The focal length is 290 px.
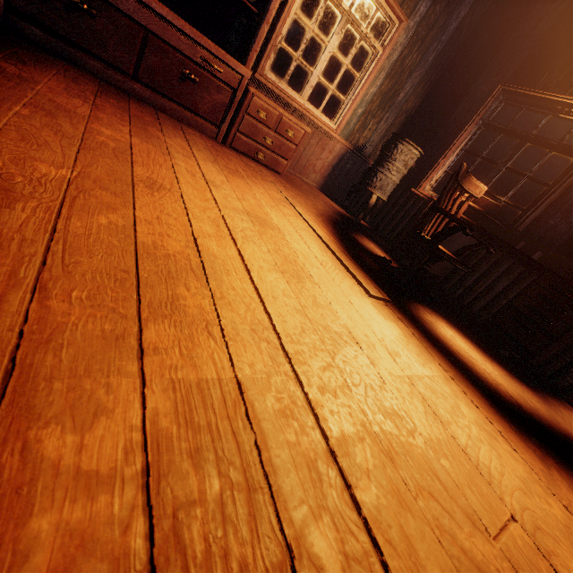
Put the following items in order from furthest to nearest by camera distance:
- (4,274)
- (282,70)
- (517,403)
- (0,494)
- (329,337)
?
(282,70) > (517,403) > (329,337) > (4,274) > (0,494)

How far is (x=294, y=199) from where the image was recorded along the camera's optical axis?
3.20 m

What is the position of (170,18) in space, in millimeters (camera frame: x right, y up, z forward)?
(-1050, 2428, 2594)

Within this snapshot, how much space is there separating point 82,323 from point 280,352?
59 cm

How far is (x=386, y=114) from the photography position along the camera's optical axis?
4707mm

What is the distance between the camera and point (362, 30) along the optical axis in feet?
12.3

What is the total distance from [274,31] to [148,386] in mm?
4247

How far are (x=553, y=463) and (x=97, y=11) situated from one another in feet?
15.0

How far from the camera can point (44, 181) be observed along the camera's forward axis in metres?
1.03

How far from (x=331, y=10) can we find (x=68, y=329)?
25.5 feet

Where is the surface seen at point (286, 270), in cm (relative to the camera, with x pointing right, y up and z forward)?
(0, 9, 159)

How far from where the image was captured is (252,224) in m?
1.87

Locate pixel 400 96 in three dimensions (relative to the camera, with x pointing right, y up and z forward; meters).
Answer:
(1.83, 3.05, 4.60)

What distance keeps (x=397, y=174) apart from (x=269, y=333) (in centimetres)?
418

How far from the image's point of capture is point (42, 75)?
1879mm

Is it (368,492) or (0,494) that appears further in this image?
(368,492)

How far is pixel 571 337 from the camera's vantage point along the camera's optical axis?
2637mm

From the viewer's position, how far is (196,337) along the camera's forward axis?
0.85m

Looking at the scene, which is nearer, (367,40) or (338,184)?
(367,40)

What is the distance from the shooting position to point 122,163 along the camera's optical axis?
1.51 meters

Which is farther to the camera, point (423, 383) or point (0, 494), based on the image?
point (423, 383)

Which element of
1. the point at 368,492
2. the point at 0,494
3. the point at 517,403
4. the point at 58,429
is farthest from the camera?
the point at 517,403

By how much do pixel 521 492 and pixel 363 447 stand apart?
0.83 m
